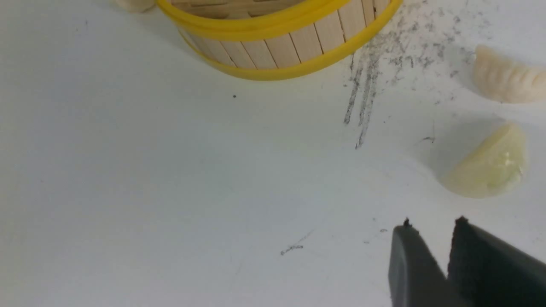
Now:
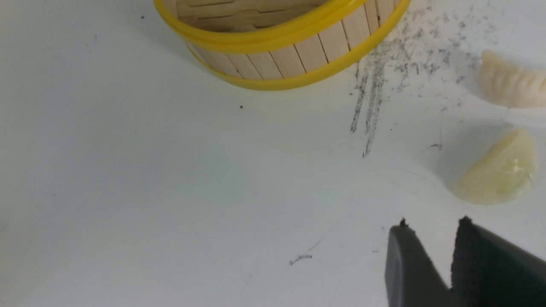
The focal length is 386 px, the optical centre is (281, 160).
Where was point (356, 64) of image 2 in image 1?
[351, 56]
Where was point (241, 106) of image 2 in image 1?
[235, 96]
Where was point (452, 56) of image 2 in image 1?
[446, 51]
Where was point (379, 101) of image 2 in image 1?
[373, 94]
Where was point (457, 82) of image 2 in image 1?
[451, 76]
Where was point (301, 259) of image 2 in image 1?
[292, 249]
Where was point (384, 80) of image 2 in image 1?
[379, 72]
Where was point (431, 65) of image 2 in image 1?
[426, 58]
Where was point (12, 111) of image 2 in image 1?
out of view
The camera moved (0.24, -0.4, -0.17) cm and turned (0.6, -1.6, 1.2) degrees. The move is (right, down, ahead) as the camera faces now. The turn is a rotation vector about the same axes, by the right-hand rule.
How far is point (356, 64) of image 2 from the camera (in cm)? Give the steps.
Match in image 1: (351, 56)
Lens distortion: small
With the camera's turn undone = (351, 56) rotated by (-0.6, 1.6, -1.2) degrees = (360, 58)
Disparity in y = 58 - 64 = -6 px, too small to triangulate
Depth by eye ≈ 30.9 cm
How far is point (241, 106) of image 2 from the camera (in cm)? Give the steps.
Match in image 1: (235, 96)
Lens distortion: small
With the camera's turn undone = (235, 96) rotated by (-0.6, 1.6, -1.2) degrees = (245, 101)
Disparity in y = 101 - 106 = -5 px, too small to triangulate
Depth by eye ≈ 33.3 cm
